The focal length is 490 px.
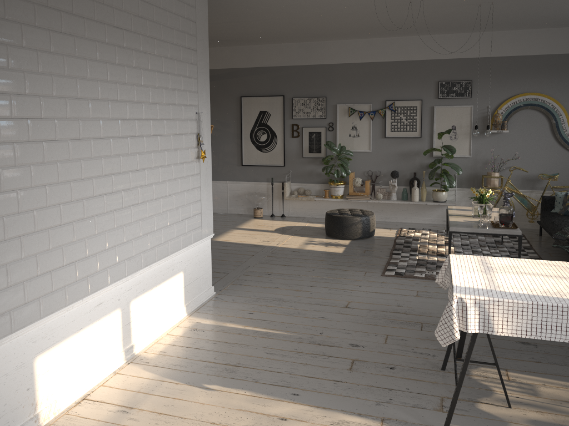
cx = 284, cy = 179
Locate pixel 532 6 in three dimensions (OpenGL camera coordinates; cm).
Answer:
(294, 205, -582)

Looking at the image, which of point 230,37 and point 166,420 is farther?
point 230,37

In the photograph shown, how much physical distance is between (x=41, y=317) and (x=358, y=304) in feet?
8.90

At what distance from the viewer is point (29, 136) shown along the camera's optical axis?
8.39ft

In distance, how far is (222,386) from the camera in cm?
308

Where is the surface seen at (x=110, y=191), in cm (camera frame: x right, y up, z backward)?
(-113, -8, -320)

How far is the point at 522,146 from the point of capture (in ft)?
24.6

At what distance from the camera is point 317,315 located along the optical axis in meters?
4.21

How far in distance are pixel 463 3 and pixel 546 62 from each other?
2437 millimetres

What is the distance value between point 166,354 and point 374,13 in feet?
15.3

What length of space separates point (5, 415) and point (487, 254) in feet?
17.4

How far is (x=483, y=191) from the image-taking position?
18.9ft

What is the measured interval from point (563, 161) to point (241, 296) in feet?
17.9

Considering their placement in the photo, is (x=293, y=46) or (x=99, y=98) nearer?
(x=99, y=98)

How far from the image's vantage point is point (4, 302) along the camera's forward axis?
7.96 ft

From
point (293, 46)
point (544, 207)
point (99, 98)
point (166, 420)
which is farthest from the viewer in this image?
point (293, 46)

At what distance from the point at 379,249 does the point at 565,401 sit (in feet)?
11.6

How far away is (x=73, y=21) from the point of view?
2.83 m

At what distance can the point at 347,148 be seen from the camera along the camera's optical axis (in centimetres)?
826

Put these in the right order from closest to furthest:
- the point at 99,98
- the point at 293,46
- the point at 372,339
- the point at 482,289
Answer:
1. the point at 482,289
2. the point at 99,98
3. the point at 372,339
4. the point at 293,46

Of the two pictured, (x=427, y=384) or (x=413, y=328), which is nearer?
(x=427, y=384)

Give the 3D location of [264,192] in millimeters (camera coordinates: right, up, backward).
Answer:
(-353, -239, -8810)

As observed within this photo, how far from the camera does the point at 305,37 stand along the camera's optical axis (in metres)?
7.87
